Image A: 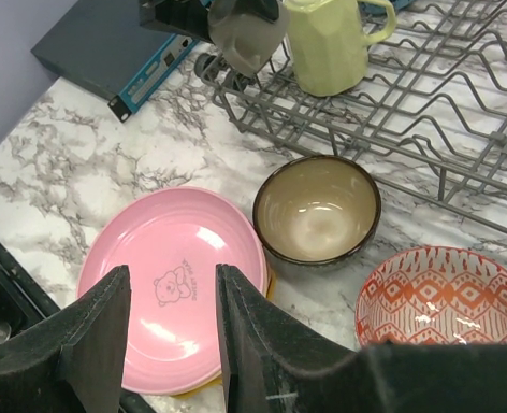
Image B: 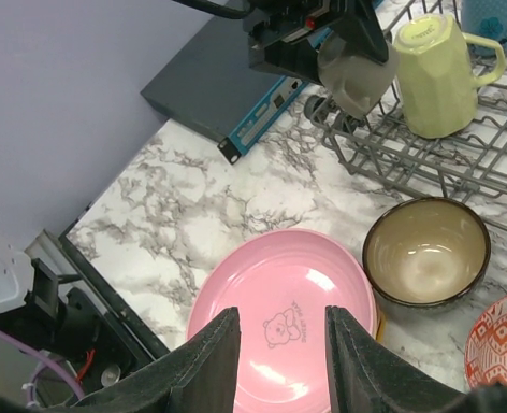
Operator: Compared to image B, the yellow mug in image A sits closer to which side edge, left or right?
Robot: left
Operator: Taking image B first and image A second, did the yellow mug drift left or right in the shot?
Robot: left
